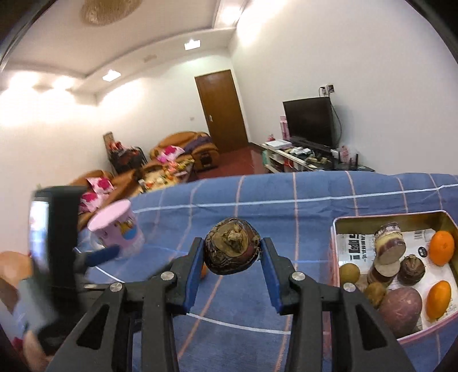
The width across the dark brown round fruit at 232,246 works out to 41 millimeters.
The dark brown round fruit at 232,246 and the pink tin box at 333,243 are 113 millimeters apart.
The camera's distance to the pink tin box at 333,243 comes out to 151 millimeters.
